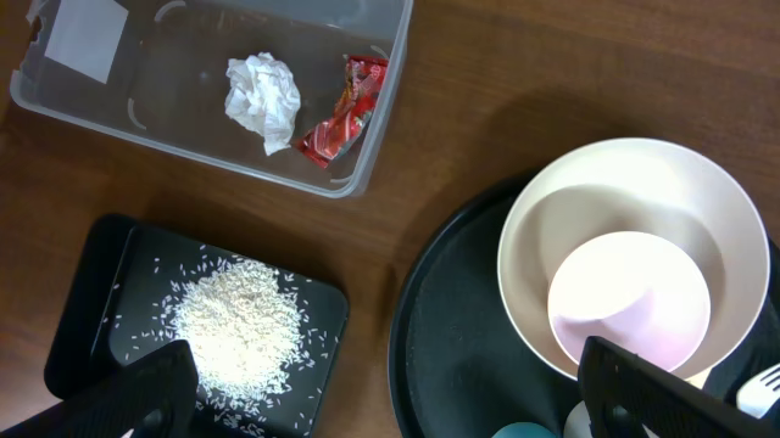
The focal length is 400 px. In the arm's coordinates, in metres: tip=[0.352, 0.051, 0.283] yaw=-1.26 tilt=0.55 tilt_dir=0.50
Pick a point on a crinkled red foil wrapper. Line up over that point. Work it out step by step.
Crinkled red foil wrapper: pixel (329, 140)
Where the gripper would land: (423, 281)
Error right in the picture ≈ -0.087 m
Error up in the picture ≈ 0.131 m
Picture right, in the arm's axes = (cos(yaw), sin(yaw)) = (cos(-1.26), sin(-1.26)) = (0.306, -0.952)
Picture up, in the arm's axes = (-sin(yaw), cos(yaw)) = (0.952, 0.306)
Move = error right × picture right + error up × picture up = -0.087 × (0.306, -0.952) + 0.131 × (0.952, 0.306) = (0.098, 0.123) m
Target = tip + move = (0.352, 0.051) + (0.098, 0.123) = (0.450, 0.174) m
Distance to move = √(0.098² + 0.123²) = 0.157 m
Already lined up (within 0.02 m)? 0.157 ≥ 0.02, so no
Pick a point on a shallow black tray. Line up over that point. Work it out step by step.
Shallow black tray: pixel (472, 382)
Where the gripper would land: (423, 281)
Error right in the picture ≈ 0.046 m
Error up in the picture ≈ -0.095 m
Picture right, in the arm's axes = (cos(yaw), sin(yaw)) = (cos(-1.26), sin(-1.26)) = (0.306, -0.952)
Picture up, in the arm's axes = (-sin(yaw), cos(yaw)) = (0.952, 0.306)
Move = error right × picture right + error up × picture up = 0.046 × (0.306, -0.952) + (-0.095) × (0.952, 0.306) = (-0.076, -0.073) m
Target = tip + move = (0.352, 0.051) + (-0.076, -0.073) = (0.276, -0.022) m
Distance to move = √((-0.076)² + (-0.073)²) = 0.105 m
Already lined up (within 0.02 m)? 0.105 ≥ 0.02, so no
